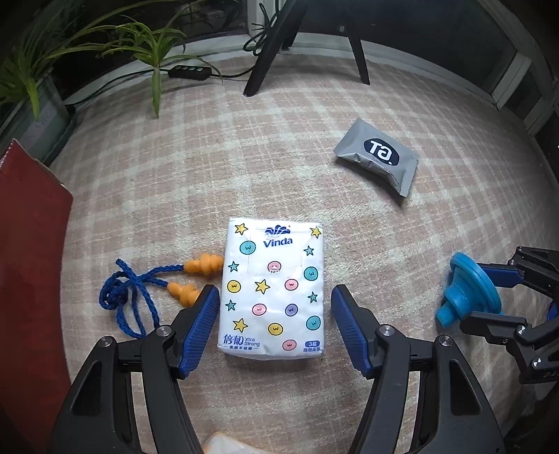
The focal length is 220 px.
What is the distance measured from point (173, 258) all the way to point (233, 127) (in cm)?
12.8

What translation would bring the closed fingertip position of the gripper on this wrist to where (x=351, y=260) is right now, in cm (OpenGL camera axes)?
(5.3, 1.6, -1.0)

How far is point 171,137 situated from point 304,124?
0.128m

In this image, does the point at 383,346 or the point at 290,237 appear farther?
the point at 290,237

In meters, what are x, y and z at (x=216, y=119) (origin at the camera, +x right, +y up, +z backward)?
(-0.058, 0.110, -0.184)

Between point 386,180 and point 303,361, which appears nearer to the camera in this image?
point 303,361

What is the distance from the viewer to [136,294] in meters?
0.123

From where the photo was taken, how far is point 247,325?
0.096 meters

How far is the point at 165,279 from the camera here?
12.8cm

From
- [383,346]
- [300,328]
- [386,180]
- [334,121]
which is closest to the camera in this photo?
[383,346]

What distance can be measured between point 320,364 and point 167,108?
0.924 feet

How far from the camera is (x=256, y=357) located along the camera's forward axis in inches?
3.76

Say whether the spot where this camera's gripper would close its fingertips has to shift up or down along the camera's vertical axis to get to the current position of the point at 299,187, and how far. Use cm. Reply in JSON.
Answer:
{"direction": "up", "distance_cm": 6.9}

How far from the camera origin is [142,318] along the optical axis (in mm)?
118

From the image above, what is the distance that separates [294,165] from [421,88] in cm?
33.9

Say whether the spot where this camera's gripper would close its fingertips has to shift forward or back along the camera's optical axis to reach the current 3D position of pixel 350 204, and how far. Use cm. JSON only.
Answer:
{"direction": "forward", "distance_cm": 2.5}

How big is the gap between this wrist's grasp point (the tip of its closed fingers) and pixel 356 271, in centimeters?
5.6

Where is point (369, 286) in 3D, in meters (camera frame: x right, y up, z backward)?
(0.064, -0.036, -0.134)

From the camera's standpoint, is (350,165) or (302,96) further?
(302,96)

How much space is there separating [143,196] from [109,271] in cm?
6.7

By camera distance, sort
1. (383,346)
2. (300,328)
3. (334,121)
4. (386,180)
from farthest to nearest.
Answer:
(334,121) → (386,180) → (300,328) → (383,346)

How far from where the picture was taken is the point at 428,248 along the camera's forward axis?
0.477 ft

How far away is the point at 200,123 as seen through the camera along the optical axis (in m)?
0.182

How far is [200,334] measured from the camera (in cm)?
8.3

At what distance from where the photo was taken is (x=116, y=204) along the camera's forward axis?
0.485 ft

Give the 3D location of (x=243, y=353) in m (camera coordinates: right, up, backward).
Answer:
(-0.015, -0.059, -0.093)

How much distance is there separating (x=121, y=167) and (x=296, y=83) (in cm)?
21.8
